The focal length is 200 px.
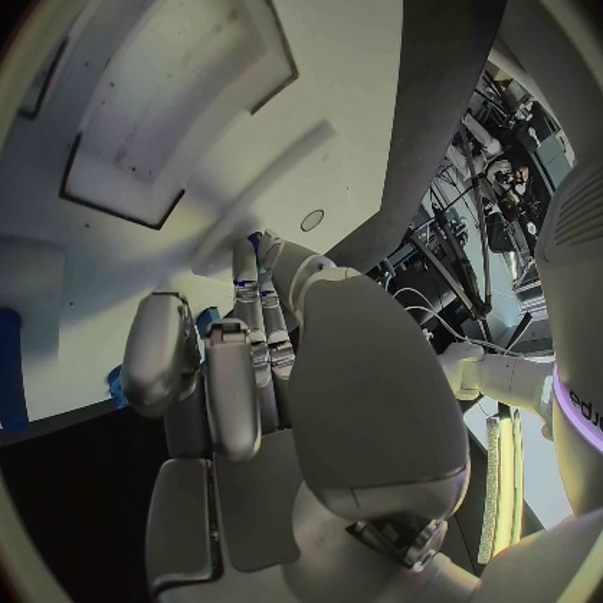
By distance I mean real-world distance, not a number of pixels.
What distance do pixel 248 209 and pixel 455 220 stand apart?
1.614 metres

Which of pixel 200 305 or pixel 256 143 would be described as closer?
pixel 256 143

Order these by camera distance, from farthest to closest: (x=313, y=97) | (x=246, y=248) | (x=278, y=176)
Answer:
(x=246, y=248)
(x=278, y=176)
(x=313, y=97)

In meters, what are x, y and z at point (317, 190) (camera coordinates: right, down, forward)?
(0.011, -0.063, 0.129)

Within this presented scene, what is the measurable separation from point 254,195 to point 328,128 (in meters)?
0.051

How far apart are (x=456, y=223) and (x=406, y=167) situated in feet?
4.790

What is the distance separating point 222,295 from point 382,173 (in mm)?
178

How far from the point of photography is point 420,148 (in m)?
0.163

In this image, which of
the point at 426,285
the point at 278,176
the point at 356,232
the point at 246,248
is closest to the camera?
the point at 278,176

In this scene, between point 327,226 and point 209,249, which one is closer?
point 209,249

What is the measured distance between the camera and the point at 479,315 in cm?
50.1

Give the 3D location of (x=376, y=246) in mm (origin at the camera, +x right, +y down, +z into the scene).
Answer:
(166, -99, 406)

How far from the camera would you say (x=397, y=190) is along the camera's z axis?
0.223m

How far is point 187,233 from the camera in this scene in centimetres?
9.6

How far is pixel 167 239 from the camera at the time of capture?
0.292 ft

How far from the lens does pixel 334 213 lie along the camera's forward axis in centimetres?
17.3

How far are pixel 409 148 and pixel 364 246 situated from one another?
20.1 cm

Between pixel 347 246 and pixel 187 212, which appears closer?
pixel 187 212

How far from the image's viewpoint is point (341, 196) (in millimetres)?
156

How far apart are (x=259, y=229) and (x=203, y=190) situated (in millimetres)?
48

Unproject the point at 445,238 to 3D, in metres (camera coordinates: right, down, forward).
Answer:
(0.558, -0.206, 0.616)

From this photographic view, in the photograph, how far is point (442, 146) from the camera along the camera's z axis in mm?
176

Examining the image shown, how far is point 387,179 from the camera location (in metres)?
0.185
